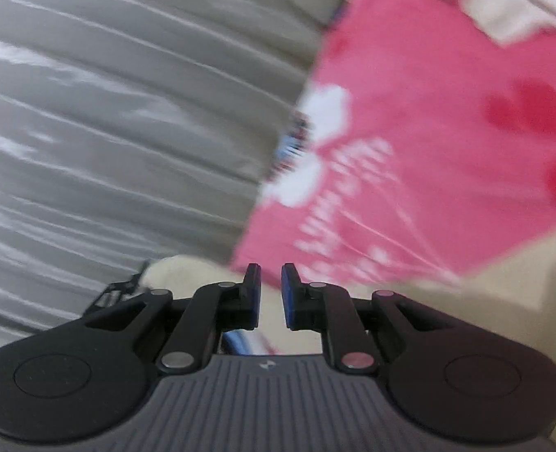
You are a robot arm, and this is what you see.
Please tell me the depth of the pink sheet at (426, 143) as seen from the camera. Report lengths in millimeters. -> roughly 253 mm
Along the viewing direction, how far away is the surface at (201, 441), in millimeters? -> roughly 40 mm
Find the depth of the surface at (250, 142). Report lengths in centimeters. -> roughly 118.5 cm
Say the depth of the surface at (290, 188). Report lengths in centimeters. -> roughly 42.2 cm
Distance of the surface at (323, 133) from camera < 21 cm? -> nope
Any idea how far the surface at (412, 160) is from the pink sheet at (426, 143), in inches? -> roughly 0.9 in
